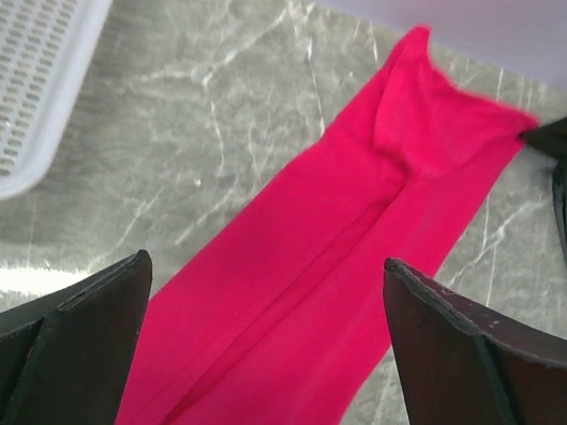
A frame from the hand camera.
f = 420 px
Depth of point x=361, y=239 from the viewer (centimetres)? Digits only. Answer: 47
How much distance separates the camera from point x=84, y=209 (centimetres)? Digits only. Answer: 38
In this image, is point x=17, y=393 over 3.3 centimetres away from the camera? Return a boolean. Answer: True
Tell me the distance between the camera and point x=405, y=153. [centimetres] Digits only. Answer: 51
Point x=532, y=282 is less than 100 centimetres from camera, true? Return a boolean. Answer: True
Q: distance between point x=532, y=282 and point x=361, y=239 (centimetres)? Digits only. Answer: 27
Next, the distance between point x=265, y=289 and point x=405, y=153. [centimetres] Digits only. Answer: 24
